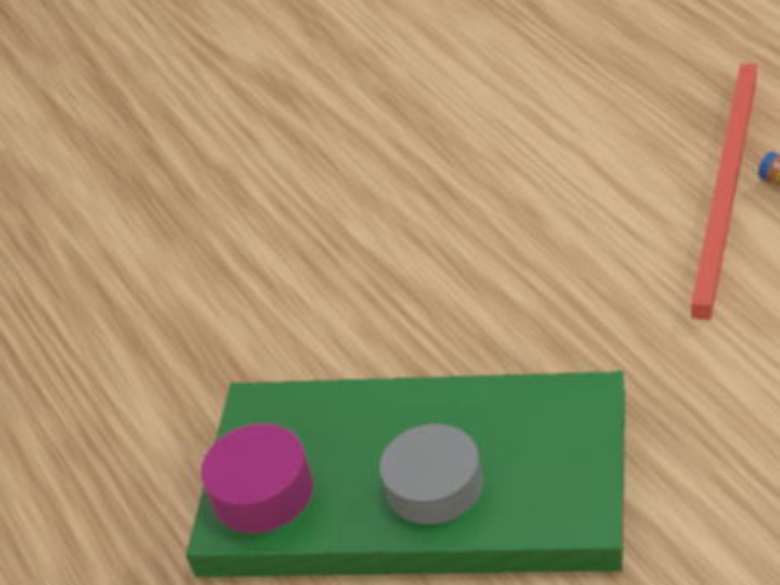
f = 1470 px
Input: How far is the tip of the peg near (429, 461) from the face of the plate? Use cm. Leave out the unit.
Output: 1.5
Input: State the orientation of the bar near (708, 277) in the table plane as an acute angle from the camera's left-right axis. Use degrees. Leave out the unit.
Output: 74
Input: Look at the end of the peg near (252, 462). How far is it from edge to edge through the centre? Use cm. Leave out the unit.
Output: 4.1
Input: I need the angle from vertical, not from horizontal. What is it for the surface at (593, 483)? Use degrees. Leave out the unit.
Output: 90
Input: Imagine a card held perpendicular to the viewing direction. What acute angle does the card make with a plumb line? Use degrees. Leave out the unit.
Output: 42
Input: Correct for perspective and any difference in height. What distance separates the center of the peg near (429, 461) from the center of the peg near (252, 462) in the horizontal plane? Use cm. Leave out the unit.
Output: 7.0
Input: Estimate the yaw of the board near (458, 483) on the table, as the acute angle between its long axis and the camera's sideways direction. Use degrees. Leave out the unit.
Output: 7
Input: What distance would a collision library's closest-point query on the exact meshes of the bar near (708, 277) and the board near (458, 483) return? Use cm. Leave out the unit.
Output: 5.3
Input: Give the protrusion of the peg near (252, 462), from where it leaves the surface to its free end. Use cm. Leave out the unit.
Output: 1.8
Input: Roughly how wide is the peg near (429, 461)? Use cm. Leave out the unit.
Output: 3.9
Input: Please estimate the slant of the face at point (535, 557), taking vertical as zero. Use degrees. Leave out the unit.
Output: 1
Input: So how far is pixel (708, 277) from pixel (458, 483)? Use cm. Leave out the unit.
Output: 16.5
